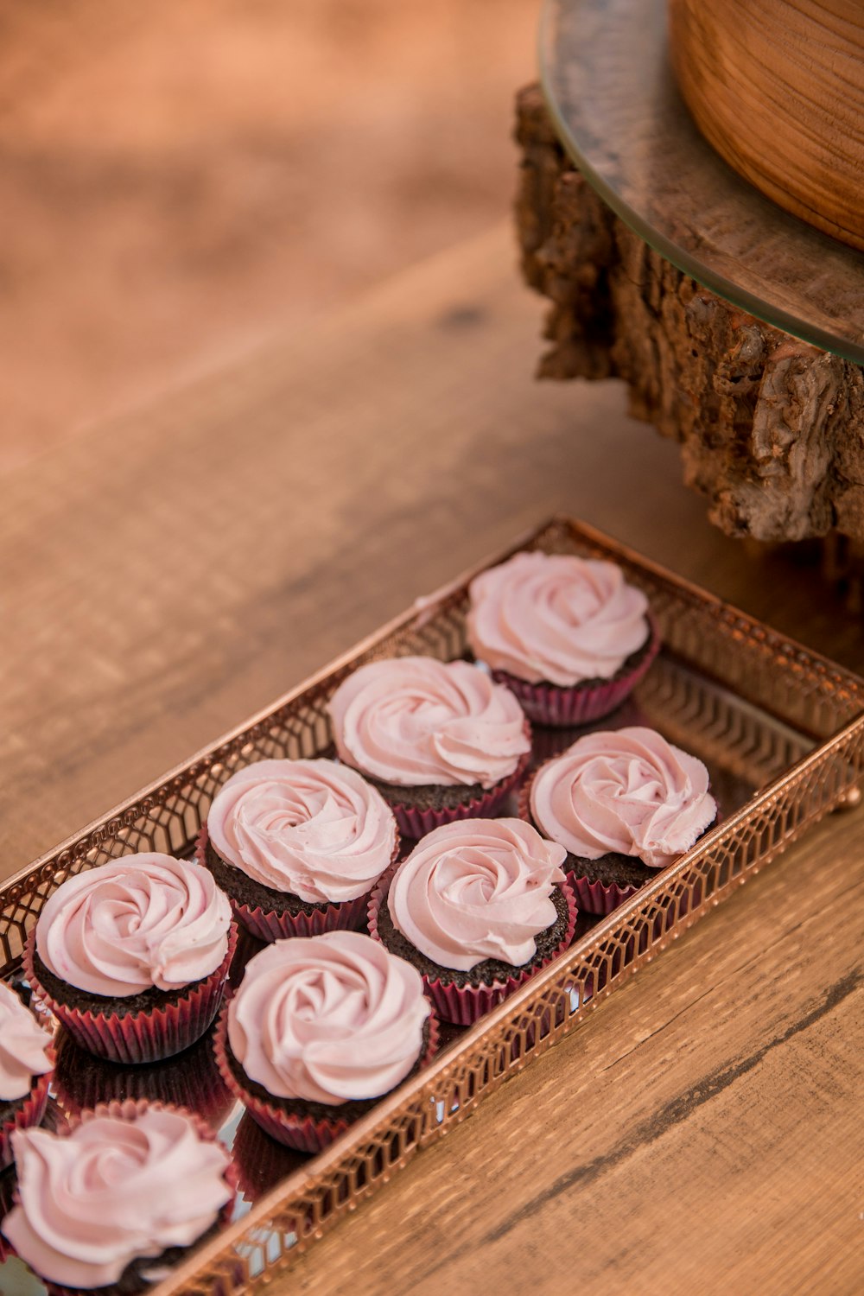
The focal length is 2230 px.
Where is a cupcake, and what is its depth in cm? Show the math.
Pixel: (321, 1036)
Endpoints: (246, 1106), (402, 961)
Span in the image = √((402 − 246)² + (1106 − 961)²) = 213 px
Actual span ≈ 6.9 cm
Distance from the camera = focal length × actual span ÷ span in the image = 2230 × 6.9 ÷ 213 = 72.2 cm
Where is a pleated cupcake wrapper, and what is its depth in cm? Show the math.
Pixel: (284, 1120)
Endpoints: (232, 1091), (427, 1065)
Span in the image = √((427 − 232)² + (1091 − 1065)²) = 197 px
Actual span ≈ 6.4 cm
Distance from the camera = focal length × actual span ÷ span in the image = 2230 × 6.4 ÷ 197 = 72.4 cm
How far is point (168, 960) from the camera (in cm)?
74.2
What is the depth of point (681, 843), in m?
0.788
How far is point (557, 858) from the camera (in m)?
0.777
